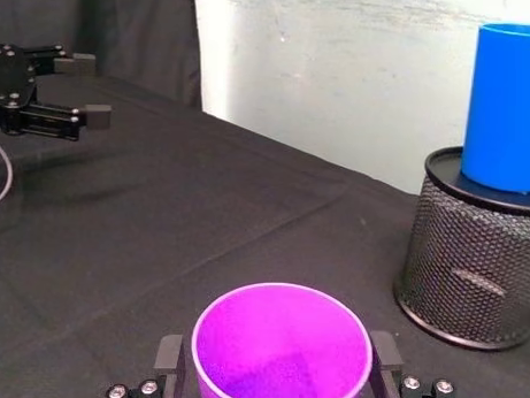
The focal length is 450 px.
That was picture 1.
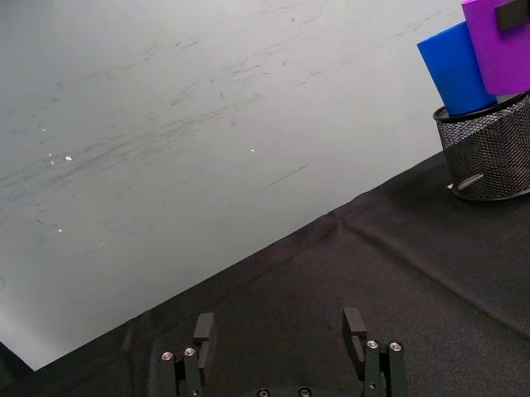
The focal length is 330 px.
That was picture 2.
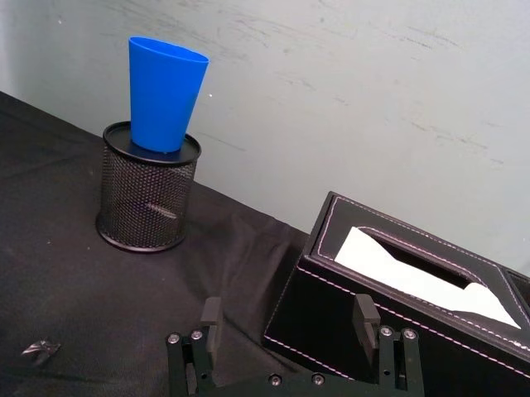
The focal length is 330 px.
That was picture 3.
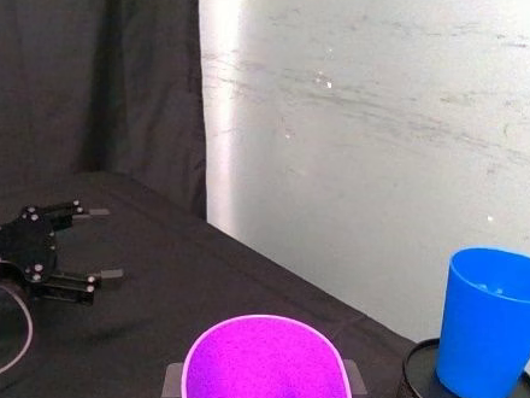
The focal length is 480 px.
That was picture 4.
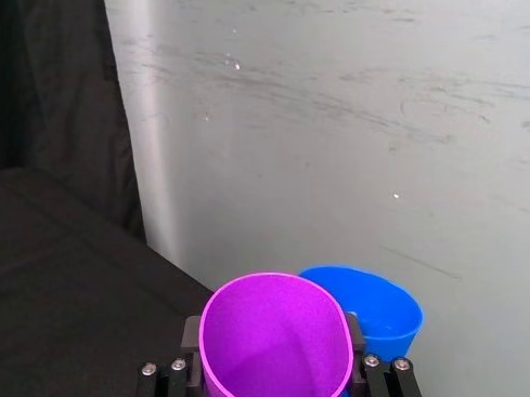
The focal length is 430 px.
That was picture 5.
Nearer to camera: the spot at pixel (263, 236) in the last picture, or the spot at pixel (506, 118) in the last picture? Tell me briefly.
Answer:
The spot at pixel (506, 118) in the last picture is the nearer one.
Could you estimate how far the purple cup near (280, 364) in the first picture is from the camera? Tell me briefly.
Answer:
It's about 17.3 centimeters away.
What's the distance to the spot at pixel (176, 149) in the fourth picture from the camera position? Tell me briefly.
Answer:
It's 99.2 centimeters away.
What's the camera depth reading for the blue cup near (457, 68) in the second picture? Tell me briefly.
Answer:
Around 29.7 centimeters.
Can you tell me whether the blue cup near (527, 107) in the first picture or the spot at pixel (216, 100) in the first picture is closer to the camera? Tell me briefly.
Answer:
The blue cup near (527, 107) in the first picture is the nearer one.
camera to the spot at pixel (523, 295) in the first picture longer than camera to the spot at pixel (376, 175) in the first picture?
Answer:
Nope
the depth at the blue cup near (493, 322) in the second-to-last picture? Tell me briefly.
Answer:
Somewhere near 26.6 centimeters.
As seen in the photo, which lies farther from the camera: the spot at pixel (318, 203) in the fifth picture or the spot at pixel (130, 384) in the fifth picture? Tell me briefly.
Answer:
The spot at pixel (318, 203) in the fifth picture.
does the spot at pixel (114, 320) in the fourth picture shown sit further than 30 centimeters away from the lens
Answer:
Yep
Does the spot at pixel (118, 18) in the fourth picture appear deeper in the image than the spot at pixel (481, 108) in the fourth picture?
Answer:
Yep
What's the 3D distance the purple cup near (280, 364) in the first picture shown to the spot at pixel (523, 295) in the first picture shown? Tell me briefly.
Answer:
Roughly 16.6 centimeters in a straight line.
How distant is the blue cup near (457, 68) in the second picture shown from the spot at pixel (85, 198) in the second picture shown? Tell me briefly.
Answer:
Estimated: 61.1 centimeters.
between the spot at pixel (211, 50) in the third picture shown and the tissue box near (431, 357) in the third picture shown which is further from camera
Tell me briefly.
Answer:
That's the spot at pixel (211, 50) in the third picture shown.
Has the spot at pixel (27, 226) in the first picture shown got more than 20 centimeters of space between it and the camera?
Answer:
Yep
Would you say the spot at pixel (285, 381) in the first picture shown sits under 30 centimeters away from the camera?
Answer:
Yep
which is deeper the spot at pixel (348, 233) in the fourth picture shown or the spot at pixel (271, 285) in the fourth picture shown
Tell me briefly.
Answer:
The spot at pixel (348, 233) in the fourth picture shown is deeper.
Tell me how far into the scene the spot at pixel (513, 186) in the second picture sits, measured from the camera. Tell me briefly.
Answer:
Roughly 31.5 centimeters from the viewpoint.
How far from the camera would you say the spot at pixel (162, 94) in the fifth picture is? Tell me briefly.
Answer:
Maybe 90.3 centimeters.
